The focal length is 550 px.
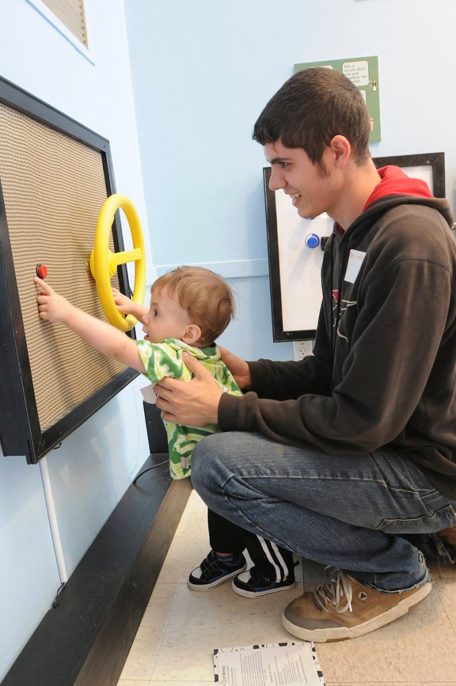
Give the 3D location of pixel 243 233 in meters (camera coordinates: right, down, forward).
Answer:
(0.06, -0.46, 2.35)

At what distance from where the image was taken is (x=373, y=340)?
1020mm

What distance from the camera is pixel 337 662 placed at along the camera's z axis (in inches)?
44.7

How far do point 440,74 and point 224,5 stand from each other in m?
0.89

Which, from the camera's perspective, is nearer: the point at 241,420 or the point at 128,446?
the point at 241,420

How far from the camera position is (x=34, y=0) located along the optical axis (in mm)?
1268

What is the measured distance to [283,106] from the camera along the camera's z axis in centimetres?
114

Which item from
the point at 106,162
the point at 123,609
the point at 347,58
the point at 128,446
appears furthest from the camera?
the point at 347,58

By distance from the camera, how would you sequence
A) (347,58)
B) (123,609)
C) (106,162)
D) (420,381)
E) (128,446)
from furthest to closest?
(347,58) → (128,446) → (106,162) → (123,609) → (420,381)

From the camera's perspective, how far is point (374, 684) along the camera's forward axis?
107 centimetres

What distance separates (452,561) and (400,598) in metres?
0.24

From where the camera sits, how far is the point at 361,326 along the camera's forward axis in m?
1.08

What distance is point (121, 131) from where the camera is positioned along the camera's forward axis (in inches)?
79.9

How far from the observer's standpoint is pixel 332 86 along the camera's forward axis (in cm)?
112

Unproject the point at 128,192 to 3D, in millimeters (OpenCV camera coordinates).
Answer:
(-374, -565, 2084)

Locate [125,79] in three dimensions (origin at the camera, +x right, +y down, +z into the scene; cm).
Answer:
(-40, -102, 216)

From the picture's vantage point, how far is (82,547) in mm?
1387

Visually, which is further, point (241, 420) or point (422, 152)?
point (422, 152)

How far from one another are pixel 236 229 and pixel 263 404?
132 centimetres

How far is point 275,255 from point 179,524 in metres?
1.08

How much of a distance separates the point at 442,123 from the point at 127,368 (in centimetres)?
162

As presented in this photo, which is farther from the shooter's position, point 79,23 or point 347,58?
point 347,58

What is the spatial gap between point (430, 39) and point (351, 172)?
138 cm
